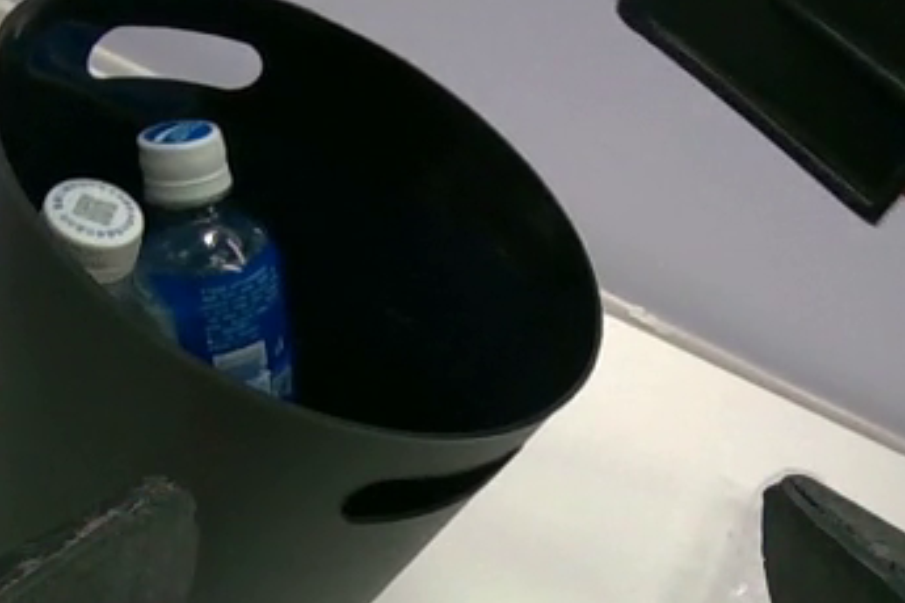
Could you check if the blue-capped bottle located at [211, 289] is to the left or right of the bin located at [439, 276] in this image?

Left

Determine whether a 0.29 meters forward translation of the gripper leaves the fingertips short of the point level with the bin located at [439, 276].

No

